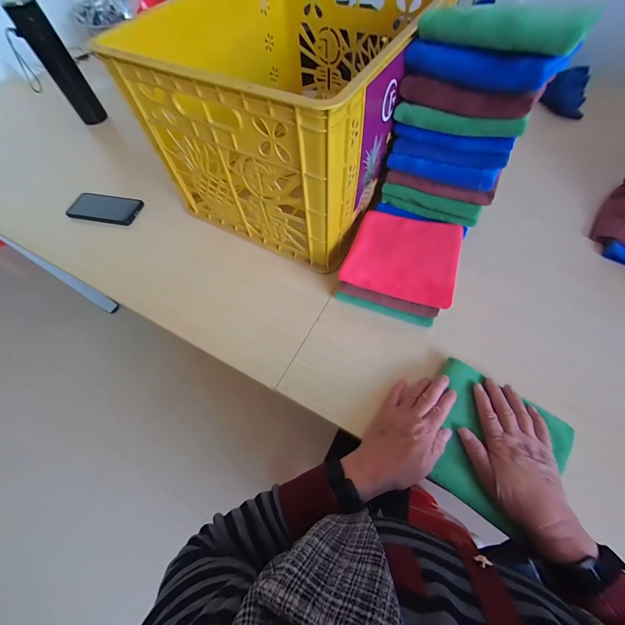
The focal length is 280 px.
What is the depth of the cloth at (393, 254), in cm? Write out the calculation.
Opposite edges: (342, 262), (455, 282)
Actual size parallel to the image plane ~ 18.7 cm
Size in the image = sqrt((455 - 342)**2 + (282 - 262)**2) = 115 px
Depth = focal length * actual size / size in the image = 280 * 18.7 / 115 = 45.5 cm
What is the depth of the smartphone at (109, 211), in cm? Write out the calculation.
Opposite edges: (71, 204), (138, 213)
Actual size parallel to the image plane ~ 15.2 cm
Size in the image = sqrt((138 - 71)**2 + (213 - 204)**2) = 68 px
Depth = focal length * actual size / size in the image = 280 * 15.2 / 68 = 62.6 cm
